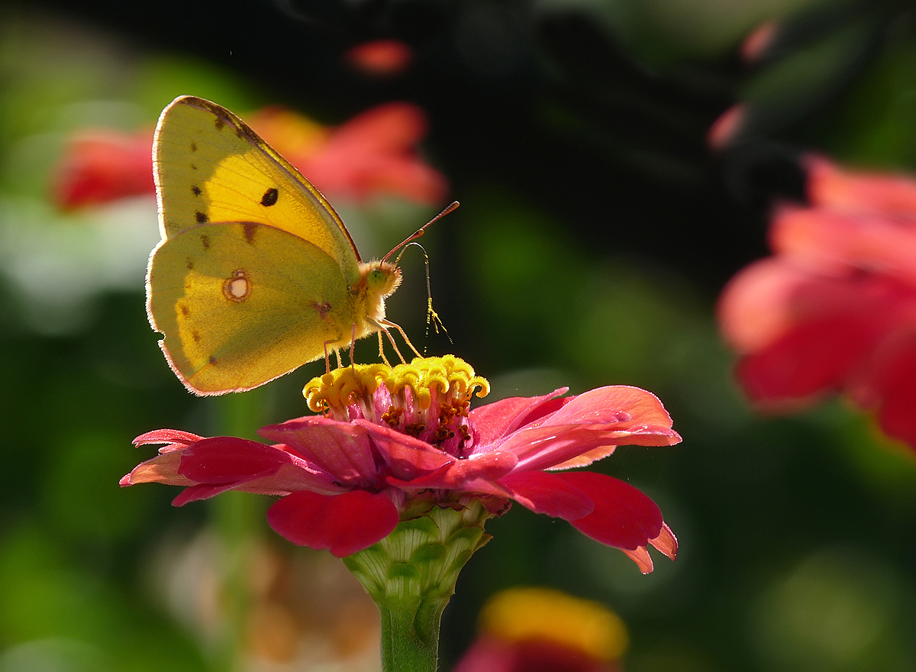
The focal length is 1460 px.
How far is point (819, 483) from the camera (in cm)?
30.3
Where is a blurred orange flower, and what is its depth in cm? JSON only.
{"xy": [288, 133], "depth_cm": 25.0}
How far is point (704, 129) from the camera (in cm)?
20.8
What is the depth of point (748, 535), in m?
0.302
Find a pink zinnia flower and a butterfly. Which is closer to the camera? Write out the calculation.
Pink zinnia flower: at (427, 457), depth ≈ 13.4 cm
Butterfly: at (251, 257), depth ≈ 17.1 cm
Depths: 13.4 < 17.1
Closer: pink zinnia flower
